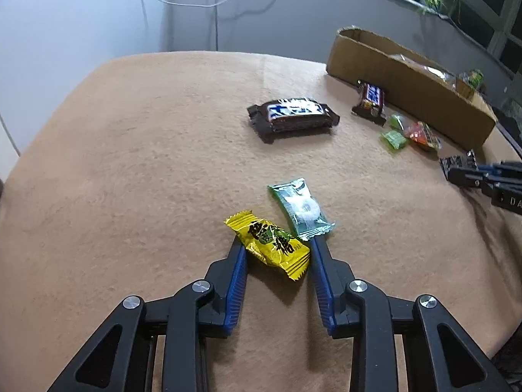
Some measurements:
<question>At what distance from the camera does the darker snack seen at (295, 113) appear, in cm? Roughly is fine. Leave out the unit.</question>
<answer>19</answer>
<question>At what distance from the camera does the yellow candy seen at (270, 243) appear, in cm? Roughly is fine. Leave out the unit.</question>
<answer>11</answer>
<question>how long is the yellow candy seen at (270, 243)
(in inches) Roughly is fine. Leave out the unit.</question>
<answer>2</answer>
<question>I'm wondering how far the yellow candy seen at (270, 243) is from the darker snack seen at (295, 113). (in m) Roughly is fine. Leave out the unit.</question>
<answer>0.11</answer>
